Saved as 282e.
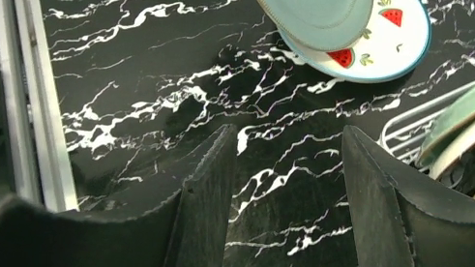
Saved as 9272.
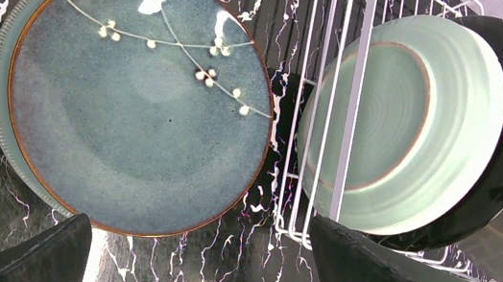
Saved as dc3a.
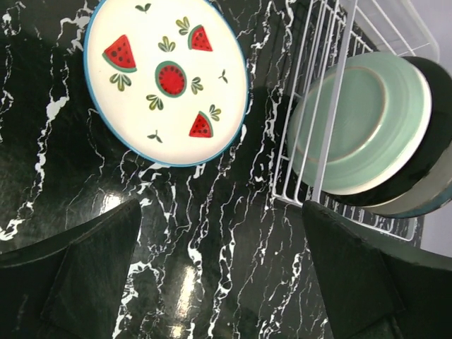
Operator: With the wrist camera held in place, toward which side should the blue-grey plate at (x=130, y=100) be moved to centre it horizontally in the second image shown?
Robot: right
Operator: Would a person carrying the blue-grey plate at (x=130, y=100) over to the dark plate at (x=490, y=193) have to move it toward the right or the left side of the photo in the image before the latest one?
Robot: right
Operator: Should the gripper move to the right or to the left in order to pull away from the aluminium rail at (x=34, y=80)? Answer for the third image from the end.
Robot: right
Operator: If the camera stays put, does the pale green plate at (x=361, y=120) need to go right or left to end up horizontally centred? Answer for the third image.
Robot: left
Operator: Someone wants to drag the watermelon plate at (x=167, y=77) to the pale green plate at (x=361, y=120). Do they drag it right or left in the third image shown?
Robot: right
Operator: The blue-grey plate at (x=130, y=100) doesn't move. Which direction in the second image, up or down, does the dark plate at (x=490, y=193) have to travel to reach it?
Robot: up
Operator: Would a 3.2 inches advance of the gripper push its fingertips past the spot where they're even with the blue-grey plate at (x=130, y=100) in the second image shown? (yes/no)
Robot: no
